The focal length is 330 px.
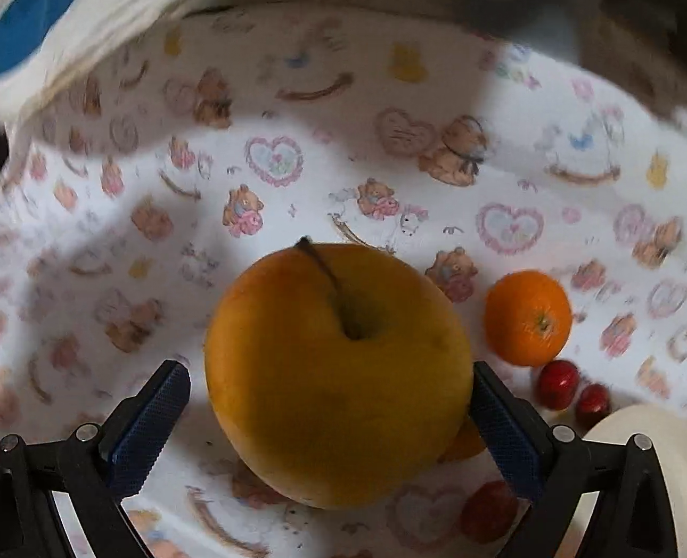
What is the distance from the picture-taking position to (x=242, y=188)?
18.8 centimetres

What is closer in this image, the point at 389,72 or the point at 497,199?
the point at 389,72

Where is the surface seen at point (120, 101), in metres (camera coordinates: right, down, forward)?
(-0.157, -0.125, 0.166)

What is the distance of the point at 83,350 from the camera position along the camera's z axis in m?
0.137

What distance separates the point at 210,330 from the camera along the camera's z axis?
3.64 inches

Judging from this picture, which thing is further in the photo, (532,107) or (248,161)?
(248,161)

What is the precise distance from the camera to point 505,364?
159 mm

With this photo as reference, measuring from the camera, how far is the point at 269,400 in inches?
2.94

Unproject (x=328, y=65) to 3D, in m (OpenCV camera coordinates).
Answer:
(-0.006, -0.094, 0.122)

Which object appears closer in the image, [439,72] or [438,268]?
[439,72]

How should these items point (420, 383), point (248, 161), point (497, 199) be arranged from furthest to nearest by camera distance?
point (248, 161), point (497, 199), point (420, 383)

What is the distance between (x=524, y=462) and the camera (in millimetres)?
64

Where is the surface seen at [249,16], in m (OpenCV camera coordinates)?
(-0.043, -0.126, 0.115)

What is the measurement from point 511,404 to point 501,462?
1.8 cm

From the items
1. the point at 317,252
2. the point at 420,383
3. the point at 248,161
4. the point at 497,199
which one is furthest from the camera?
the point at 248,161

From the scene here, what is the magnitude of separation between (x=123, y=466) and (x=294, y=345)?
2.19 inches

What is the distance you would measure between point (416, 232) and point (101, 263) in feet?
0.683

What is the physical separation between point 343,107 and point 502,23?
8.8 cm

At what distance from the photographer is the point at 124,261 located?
18.6cm

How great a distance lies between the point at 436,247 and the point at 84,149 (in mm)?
288

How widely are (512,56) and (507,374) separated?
15.4 centimetres

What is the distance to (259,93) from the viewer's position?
141mm

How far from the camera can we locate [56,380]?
0.394 ft
